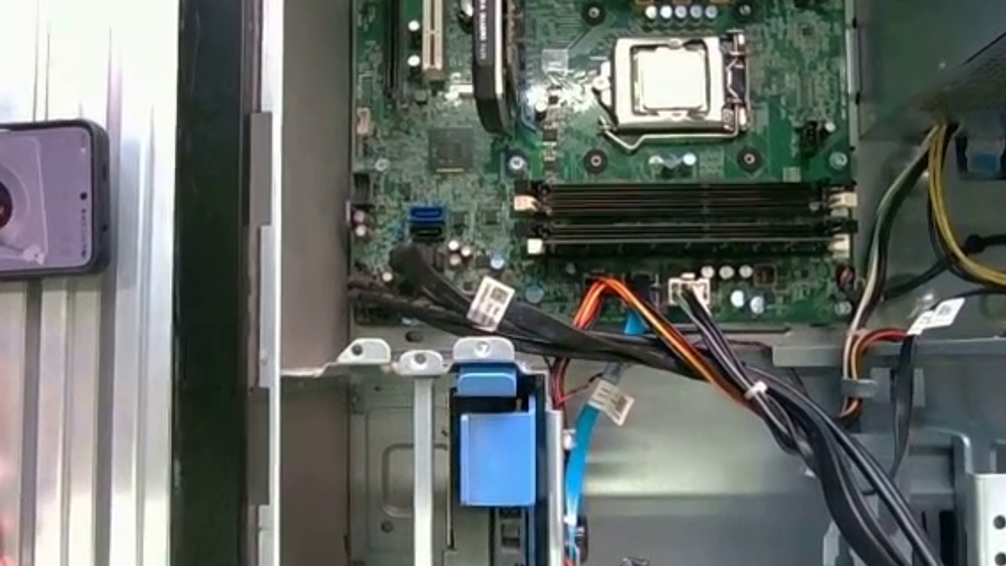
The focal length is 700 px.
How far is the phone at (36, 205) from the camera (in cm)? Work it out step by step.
True size ≈ 7.9 cm
Edges: (36, 122), (36, 276)
Size in the image = 276 − 122 = 154 px
Depth = focal length × true size ÷ size in the image = 700 × 7.9 ÷ 154 = 35.9 cm
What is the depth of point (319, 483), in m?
0.301
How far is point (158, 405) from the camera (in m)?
0.360
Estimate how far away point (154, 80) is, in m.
0.366
